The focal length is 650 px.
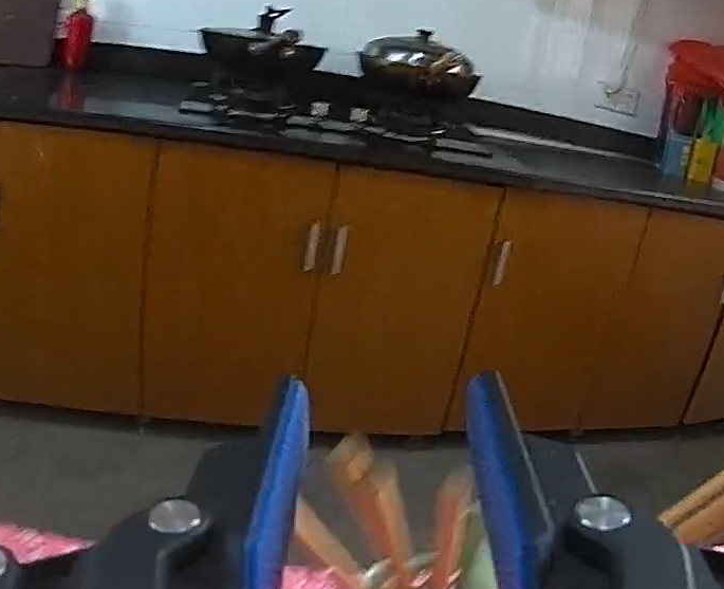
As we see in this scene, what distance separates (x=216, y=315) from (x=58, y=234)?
0.394 metres

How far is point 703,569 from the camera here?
76 millimetres

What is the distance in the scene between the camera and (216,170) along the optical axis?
1297 mm

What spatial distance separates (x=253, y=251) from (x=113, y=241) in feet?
1.000

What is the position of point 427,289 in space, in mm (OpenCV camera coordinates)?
(151, -12, 1498)

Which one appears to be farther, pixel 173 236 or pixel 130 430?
pixel 130 430

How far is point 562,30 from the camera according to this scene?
1.880 meters

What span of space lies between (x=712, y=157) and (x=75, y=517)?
6.735 ft

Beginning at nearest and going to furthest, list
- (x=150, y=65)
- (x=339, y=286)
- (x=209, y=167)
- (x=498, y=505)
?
1. (x=498, y=505)
2. (x=209, y=167)
3. (x=339, y=286)
4. (x=150, y=65)

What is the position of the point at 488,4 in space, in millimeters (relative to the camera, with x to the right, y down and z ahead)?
(384, -877, 1812)

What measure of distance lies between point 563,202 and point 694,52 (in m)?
0.977

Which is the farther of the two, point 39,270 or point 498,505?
point 39,270

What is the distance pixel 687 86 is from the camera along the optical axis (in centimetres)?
188.3

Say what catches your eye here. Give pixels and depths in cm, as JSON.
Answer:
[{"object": "counter", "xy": [286, 139], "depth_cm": 129.9}]

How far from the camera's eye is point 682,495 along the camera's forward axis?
1.625 meters

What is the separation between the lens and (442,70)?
148.6 cm

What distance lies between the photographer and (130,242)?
132.3 cm

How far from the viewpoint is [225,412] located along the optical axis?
1536mm
